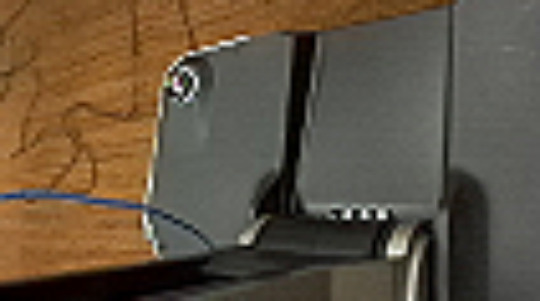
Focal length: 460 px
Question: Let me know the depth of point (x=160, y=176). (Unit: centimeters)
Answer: 66.7

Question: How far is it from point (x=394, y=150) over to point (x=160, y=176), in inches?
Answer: 13.3

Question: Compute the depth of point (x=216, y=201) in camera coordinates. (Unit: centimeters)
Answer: 59.5

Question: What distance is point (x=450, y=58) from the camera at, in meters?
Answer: 0.464

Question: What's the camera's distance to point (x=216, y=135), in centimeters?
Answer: 61.9

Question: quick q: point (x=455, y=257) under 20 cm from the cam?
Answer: No

